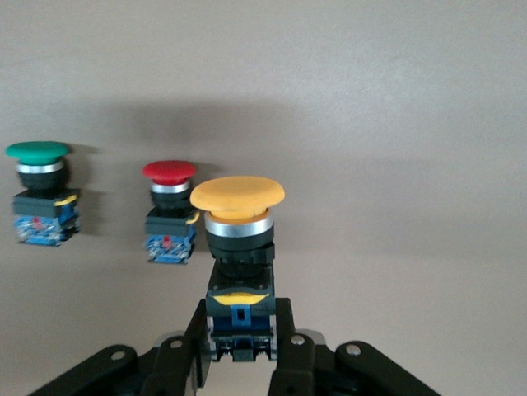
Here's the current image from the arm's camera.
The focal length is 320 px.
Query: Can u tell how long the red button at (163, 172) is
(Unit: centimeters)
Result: 3.8
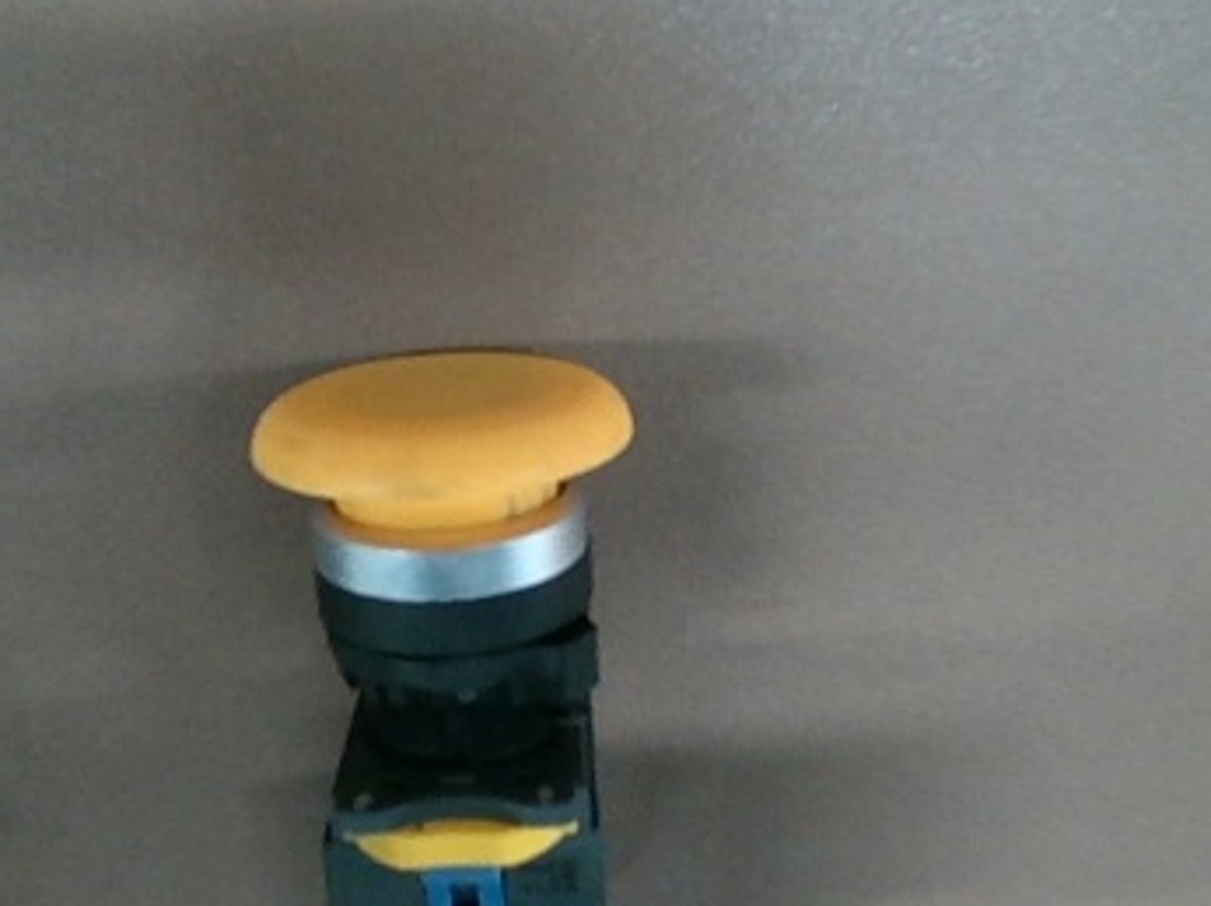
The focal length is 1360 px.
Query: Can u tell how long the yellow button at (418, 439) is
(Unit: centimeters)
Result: 3.9
